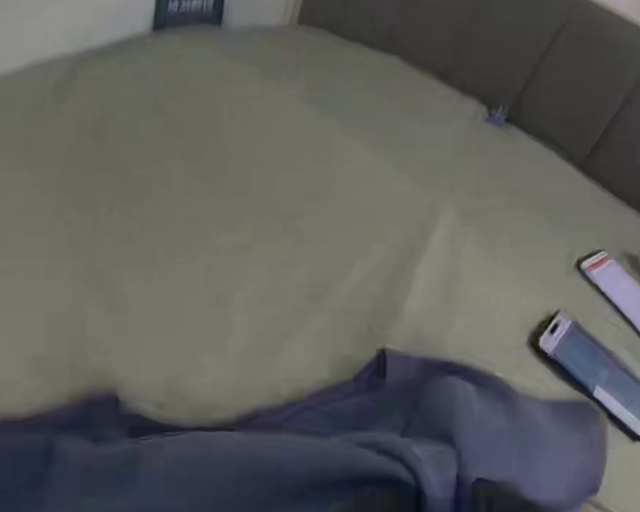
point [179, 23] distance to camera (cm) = 87.6
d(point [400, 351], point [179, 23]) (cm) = 92.9
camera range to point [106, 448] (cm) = 19.5
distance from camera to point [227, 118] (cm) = 51.9
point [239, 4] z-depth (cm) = 94.7
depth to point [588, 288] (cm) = 41.4
